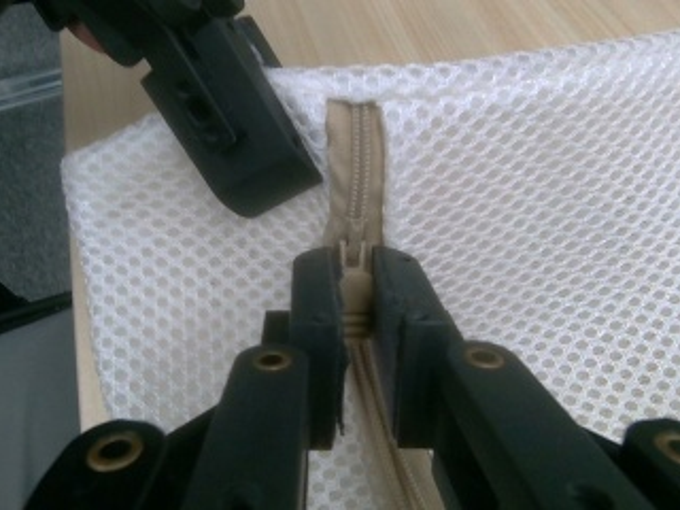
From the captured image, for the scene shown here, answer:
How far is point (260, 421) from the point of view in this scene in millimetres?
54

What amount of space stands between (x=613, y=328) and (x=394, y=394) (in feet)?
0.314

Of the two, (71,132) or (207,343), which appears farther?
(71,132)

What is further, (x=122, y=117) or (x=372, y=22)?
(x=372, y=22)

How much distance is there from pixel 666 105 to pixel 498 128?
63 mm

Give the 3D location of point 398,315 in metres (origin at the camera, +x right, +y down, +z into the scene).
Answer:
(0.009, 0.010, 0.075)

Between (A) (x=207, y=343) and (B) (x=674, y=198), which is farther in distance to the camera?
(B) (x=674, y=198)

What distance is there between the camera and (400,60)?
0.638 feet

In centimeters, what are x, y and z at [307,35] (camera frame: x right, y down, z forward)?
(-1.5, -9.7, 20.2)

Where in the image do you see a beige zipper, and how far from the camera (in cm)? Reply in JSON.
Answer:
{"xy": [353, 149], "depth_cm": 12.1}

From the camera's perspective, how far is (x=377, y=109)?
12.5 centimetres

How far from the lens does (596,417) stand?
0.379ft

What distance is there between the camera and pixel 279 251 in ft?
0.396

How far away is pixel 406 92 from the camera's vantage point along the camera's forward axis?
0.437ft

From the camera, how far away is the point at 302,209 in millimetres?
120

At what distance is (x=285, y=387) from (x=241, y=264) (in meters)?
0.064

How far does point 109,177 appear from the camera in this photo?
0.377 feet
